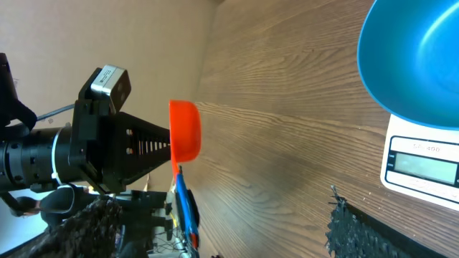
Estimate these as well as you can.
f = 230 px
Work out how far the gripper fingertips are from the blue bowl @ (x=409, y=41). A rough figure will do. About 27 cm
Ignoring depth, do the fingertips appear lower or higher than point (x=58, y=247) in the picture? Higher
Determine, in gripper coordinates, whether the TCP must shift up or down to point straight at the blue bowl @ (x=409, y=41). Up
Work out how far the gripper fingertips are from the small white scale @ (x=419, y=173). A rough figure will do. About 25 cm
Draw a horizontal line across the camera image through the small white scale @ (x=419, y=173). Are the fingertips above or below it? Below
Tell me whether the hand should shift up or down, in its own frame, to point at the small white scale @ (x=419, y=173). Down
